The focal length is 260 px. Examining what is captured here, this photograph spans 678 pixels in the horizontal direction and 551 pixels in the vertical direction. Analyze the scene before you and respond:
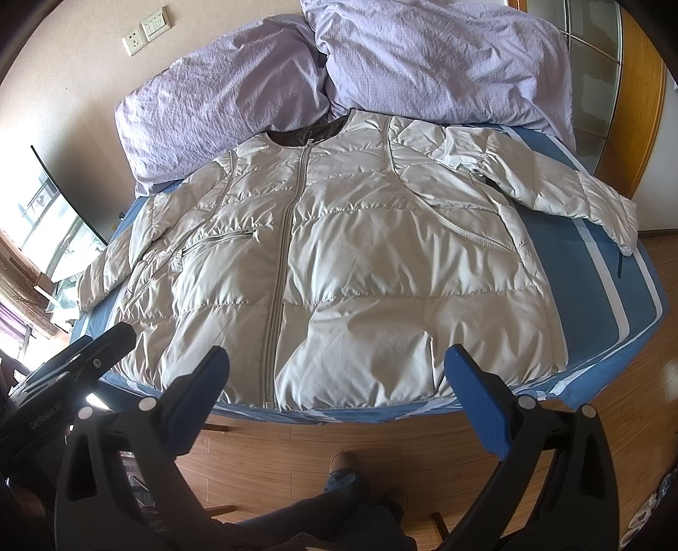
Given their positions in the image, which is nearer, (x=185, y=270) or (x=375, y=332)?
(x=375, y=332)

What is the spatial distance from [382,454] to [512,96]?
107.8 cm

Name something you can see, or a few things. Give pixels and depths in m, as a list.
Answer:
- light beige puffer jacket (339, 271): 0.236 m

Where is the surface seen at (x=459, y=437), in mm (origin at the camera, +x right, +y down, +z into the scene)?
(414, 550, 699)

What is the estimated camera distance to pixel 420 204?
27.6cm

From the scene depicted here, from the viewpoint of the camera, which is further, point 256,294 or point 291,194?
point 291,194

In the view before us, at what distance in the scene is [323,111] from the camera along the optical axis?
491 mm

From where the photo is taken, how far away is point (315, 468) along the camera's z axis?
2.434 feet

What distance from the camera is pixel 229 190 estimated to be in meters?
0.407

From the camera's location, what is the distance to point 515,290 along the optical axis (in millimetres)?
211

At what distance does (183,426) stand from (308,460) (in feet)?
3.047

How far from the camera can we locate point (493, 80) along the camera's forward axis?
0.357 m

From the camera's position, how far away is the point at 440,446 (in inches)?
27.58

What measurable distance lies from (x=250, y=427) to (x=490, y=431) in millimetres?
1055

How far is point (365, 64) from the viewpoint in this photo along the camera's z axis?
14.91 inches

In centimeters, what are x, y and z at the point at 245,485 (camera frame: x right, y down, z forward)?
(-36.5, 82.0, 73.0)

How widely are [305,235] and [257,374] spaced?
14.7 cm

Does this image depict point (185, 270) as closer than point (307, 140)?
Yes
